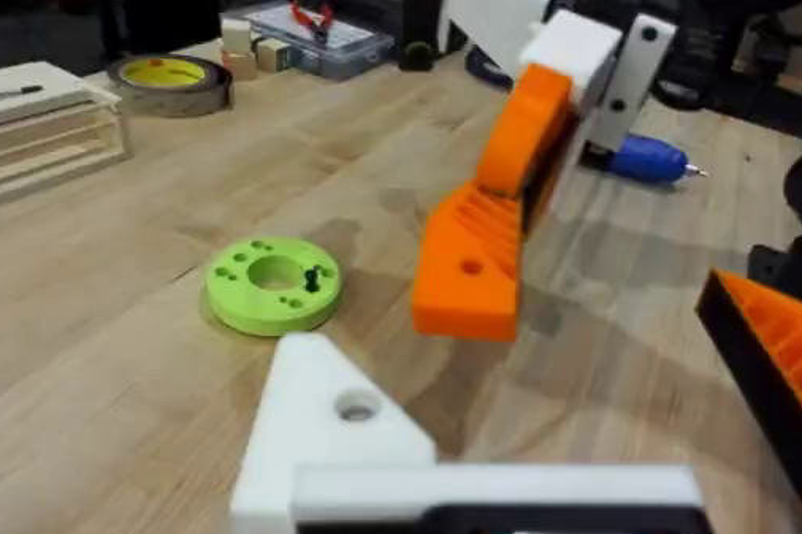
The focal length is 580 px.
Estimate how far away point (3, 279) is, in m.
0.373
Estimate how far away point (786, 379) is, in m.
0.126
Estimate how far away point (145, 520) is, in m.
0.270
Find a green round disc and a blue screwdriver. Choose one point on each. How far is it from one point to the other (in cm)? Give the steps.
Green round disc: pixel (271, 300), depth ≈ 37.2 cm
Blue screwdriver: pixel (649, 162), depth ≈ 61.7 cm
Gap across the image ≈ 36.0 cm
Depth gap = 61.7 - 37.2 = 24.5 cm
Straight-line distance = √(gap across the image² + depth gap²) = √(36.0² + 24.5²) = 43.5 cm
